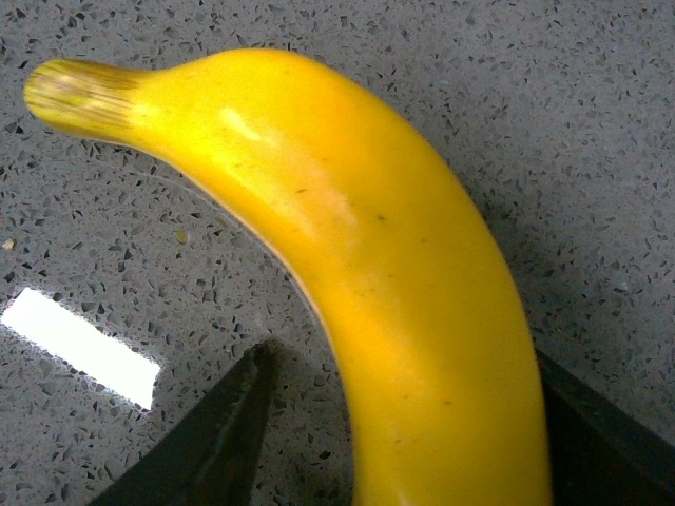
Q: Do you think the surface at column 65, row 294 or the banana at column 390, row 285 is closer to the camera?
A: banana at column 390, row 285
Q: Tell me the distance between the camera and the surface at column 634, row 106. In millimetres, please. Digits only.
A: 122
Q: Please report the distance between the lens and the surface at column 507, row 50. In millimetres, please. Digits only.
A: 119
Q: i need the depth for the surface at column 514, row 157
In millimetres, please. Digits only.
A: 116
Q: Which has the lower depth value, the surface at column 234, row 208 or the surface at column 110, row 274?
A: surface at column 234, row 208
